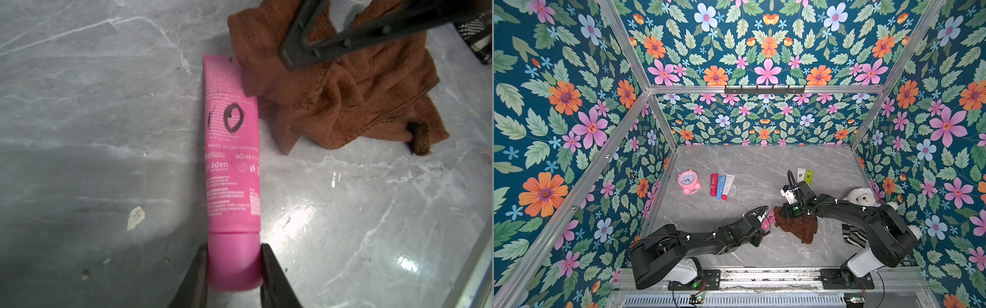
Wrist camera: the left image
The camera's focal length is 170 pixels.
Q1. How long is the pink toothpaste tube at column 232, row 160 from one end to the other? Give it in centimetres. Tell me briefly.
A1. It's 13.3 cm long.

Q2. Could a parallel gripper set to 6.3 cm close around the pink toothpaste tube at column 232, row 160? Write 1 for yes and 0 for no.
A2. 1

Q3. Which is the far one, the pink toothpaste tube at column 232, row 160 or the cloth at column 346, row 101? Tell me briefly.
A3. I think the cloth.

